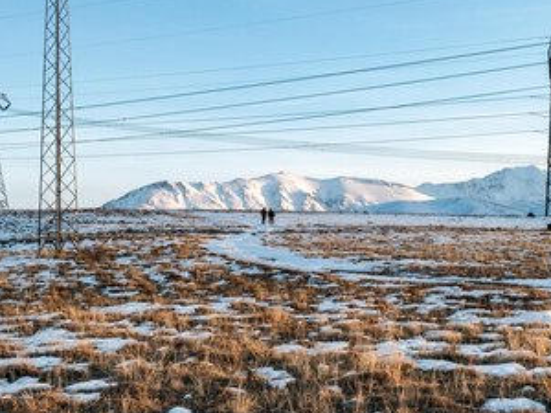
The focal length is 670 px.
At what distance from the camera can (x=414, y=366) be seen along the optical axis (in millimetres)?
9682

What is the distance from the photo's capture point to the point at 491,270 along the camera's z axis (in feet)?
77.0

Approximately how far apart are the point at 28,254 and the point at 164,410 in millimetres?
24334

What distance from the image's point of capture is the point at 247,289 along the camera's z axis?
64.5 feet

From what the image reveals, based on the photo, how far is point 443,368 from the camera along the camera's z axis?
9.55m

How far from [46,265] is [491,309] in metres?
17.6

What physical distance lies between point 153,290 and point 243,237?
77.7ft

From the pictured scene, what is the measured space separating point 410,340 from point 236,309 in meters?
5.34

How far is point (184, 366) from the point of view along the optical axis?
9.87 meters

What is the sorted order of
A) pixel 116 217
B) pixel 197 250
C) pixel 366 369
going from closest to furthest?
pixel 366 369
pixel 197 250
pixel 116 217

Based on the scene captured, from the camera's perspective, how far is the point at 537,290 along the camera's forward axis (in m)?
18.0

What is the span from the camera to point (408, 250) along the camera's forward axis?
32.9m

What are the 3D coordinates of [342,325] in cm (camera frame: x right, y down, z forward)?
(130, 232, 1331)

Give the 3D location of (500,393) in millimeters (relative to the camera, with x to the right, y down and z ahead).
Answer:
(2661, 2208, 8159)

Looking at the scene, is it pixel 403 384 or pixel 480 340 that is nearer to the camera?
pixel 403 384

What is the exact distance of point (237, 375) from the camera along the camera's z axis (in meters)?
9.29

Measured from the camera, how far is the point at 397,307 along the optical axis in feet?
51.5

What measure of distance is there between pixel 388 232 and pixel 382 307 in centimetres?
3465

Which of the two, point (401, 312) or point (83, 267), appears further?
point (83, 267)

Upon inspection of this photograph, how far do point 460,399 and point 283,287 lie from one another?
1197 centimetres

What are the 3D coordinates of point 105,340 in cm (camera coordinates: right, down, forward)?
(-308, 242, 1227)

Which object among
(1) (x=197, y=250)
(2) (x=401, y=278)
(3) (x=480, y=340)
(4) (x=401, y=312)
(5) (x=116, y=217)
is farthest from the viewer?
(5) (x=116, y=217)

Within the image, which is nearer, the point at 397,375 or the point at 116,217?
the point at 397,375
